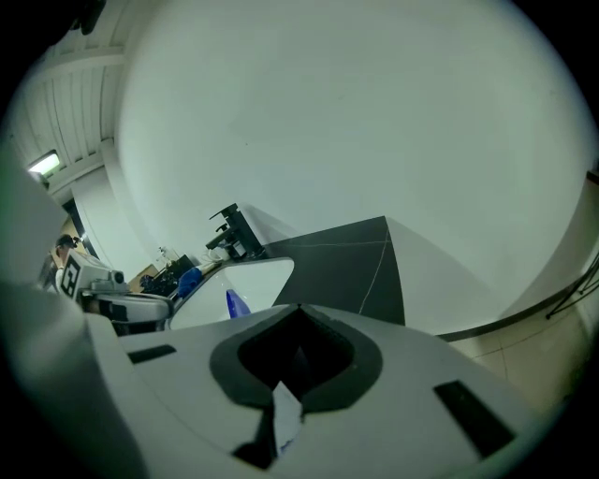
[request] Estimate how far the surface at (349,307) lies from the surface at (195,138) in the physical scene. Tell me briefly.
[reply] 61.6 centimeters or so.
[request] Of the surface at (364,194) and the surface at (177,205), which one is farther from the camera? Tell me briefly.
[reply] The surface at (177,205), it's more distant.
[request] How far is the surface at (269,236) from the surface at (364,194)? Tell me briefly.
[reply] I get 30.7 centimeters.
